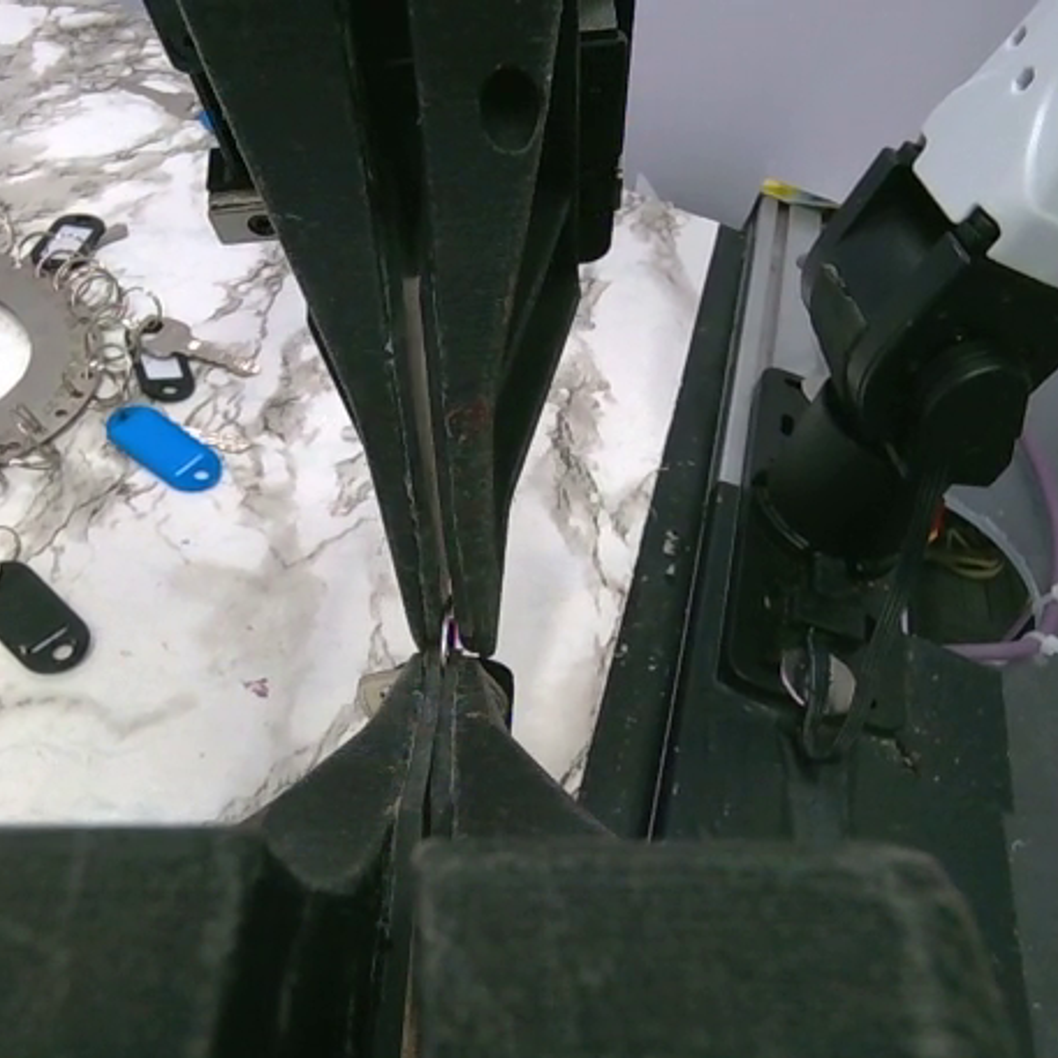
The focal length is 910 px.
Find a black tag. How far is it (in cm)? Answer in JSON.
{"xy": [21, 612], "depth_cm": 28.3}
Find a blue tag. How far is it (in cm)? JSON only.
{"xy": [140, 429], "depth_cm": 34.0}
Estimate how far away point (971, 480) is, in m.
0.311
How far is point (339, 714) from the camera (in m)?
0.291
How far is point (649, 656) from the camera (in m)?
0.336
